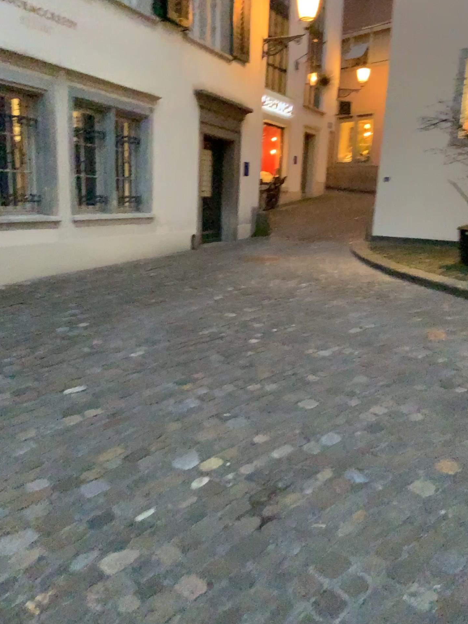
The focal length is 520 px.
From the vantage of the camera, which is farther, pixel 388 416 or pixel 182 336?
pixel 182 336

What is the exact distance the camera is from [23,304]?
4950mm

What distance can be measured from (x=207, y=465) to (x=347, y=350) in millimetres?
1854

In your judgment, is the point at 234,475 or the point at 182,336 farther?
the point at 182,336

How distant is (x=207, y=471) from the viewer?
225cm

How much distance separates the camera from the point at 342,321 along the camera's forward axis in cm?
463

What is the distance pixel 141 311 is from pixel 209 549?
3.23m

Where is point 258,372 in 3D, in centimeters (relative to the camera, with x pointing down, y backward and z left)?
(39, -337, -16)

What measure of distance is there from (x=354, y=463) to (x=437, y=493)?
361 millimetres

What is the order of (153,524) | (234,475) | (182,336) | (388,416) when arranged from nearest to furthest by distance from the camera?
(153,524) < (234,475) < (388,416) < (182,336)

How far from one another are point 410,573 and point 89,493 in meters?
1.21

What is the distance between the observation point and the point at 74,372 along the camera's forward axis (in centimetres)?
330

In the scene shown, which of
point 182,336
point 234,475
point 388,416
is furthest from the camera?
point 182,336

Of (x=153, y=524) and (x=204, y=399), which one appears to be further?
(x=204, y=399)

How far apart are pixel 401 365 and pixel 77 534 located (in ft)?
8.08

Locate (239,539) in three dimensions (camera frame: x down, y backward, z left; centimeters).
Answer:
(80, -183, -2)

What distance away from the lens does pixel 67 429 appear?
2568 mm

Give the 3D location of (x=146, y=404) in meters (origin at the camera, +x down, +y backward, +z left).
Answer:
(0.51, -2.87, 0.48)

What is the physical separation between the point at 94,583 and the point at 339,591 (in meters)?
0.76

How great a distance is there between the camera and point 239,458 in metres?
2.36

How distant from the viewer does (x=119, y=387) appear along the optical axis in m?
3.09

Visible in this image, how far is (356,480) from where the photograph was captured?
2202mm

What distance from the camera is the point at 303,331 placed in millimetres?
4296
